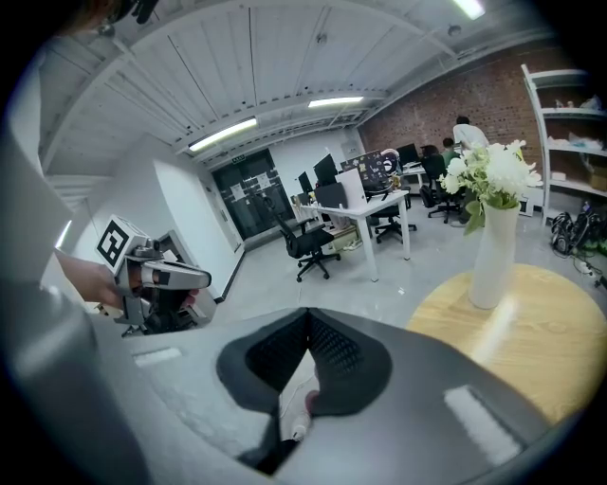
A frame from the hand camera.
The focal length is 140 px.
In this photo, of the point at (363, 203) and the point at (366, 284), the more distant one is the point at (366, 284).
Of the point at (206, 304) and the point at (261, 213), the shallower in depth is the point at (206, 304).
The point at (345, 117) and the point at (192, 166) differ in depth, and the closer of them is the point at (192, 166).
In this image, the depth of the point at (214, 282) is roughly 1.9 metres.
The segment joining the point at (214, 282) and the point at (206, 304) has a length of 0.4 metres.
